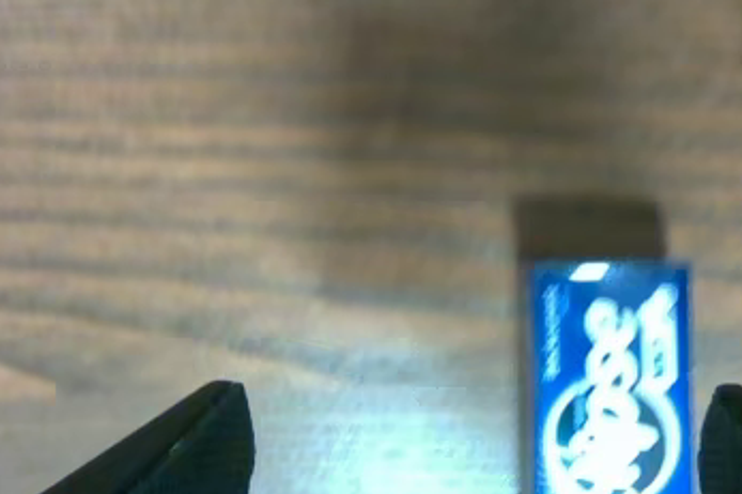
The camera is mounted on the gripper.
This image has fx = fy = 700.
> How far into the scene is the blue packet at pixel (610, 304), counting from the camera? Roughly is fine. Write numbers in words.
Six inches.
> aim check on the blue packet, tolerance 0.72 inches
No.
